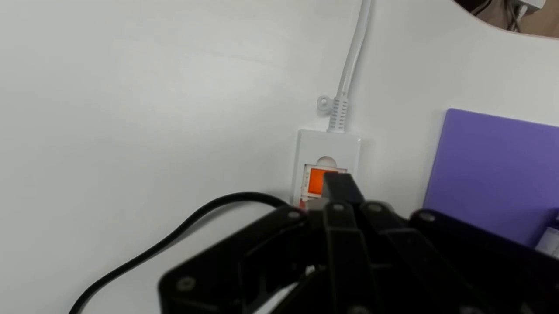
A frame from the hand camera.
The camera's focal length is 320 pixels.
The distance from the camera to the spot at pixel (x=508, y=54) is 26.9 centimetres.
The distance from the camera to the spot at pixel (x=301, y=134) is 24.7 centimetres.
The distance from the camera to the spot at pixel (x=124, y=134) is 29.2 centimetres.
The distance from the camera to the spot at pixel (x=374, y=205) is 12.9 centimetres.
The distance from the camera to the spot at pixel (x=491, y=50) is 26.9 centimetres.
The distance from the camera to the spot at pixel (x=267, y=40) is 27.8 centimetres.
